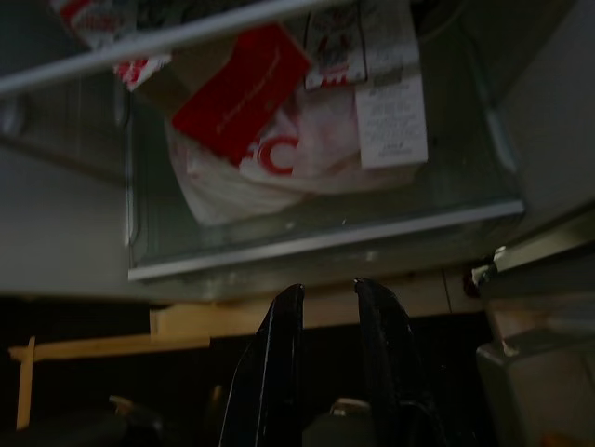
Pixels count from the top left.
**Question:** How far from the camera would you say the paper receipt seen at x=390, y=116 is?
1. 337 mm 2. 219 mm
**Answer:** 2.

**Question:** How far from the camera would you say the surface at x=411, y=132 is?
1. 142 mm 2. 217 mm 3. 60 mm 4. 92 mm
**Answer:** 2.

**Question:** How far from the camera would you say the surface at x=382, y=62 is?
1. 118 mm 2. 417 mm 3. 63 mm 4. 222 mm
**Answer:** 4.

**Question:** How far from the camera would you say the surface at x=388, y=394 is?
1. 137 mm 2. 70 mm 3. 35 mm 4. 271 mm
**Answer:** 2.

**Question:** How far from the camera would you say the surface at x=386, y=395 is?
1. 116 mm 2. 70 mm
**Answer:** 2.

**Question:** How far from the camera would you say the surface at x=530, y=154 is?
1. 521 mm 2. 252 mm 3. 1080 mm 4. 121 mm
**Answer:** 2.

